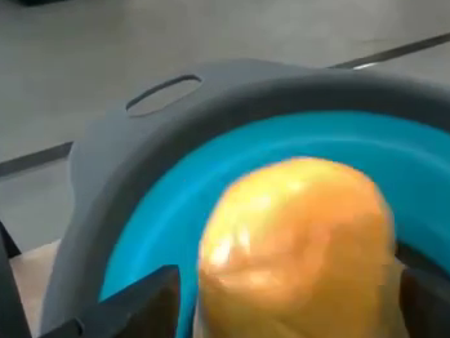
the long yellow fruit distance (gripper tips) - 1.3 cm
